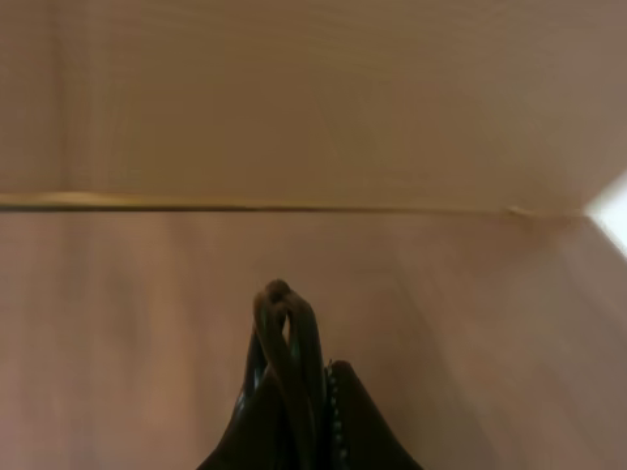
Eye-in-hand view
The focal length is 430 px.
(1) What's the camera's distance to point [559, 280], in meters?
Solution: 0.46 meters
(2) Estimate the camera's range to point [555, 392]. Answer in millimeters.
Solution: 351 millimeters
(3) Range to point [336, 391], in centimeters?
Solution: 8 centimeters
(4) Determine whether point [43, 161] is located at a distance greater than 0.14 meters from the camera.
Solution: yes
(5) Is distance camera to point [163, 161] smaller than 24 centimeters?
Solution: no
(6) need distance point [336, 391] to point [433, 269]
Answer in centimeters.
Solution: 34 centimeters
